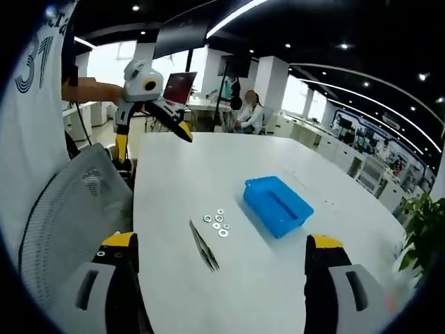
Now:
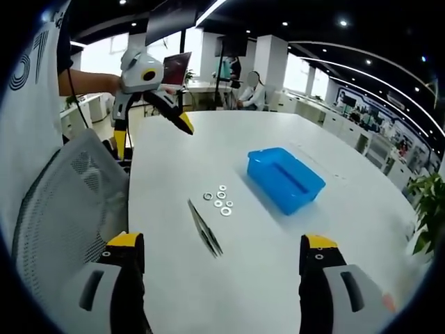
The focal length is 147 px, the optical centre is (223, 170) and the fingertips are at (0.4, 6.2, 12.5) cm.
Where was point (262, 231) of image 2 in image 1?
[255, 252]
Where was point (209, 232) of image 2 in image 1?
[208, 251]
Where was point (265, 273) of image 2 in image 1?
[257, 288]
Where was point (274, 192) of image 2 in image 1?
[267, 218]
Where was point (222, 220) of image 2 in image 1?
[219, 240]
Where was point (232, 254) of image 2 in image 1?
[229, 271]
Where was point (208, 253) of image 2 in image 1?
[207, 269]
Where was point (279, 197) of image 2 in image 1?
[270, 222]
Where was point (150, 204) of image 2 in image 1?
[154, 222]
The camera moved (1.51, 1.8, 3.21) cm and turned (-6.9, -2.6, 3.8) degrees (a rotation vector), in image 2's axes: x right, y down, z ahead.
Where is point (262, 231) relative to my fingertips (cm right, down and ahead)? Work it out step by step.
In image 1: (255, 252)
Lens distortion: too large to triangulate
Depth ≈ 23.5 cm
Right of the camera ≈ 6.8 cm
Down from the camera ≈ 10.6 cm
From the fingertips = (right, down, depth) - fingertips = (6.8, 10.6, 23.5) - (0.4, 6.2, 12.5) = (6.4, 4.4, 11.0) cm
Is that point where the fingertips would close? no
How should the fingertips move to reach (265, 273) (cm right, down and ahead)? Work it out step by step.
In image 1: (257, 288)
Lens distortion: too large to triangulate
Depth ≈ 17.3 cm
Right of the camera ≈ 6.2 cm
Down from the camera ≈ 15.2 cm
From the fingertips = (right, down, depth) - fingertips = (6.2, 15.2, 17.3) - (0.4, 6.2, 12.5) = (5.8, 9.0, 4.8) cm
Is that point where the fingertips would close? no
